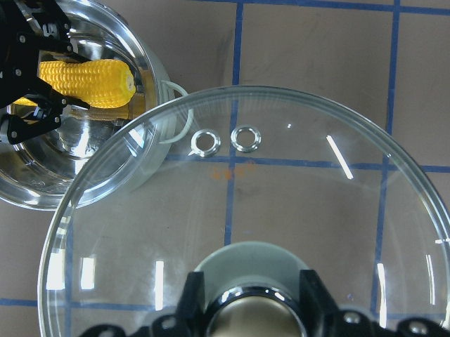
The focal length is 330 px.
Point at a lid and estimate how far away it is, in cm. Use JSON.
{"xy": [271, 196], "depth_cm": 47.9}
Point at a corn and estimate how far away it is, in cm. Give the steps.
Position in the image: (102, 83)
Edge pixels: (87, 62), (87, 102)
Size in pixels = 102 − 62 = 40 px
True size ≈ 4.2 cm
Depth = focal length × true size / size in pixels = 330 × 4.2 / 40 = 34.6 cm
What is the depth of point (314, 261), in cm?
48.3
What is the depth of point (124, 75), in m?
0.347
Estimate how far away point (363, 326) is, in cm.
10.5
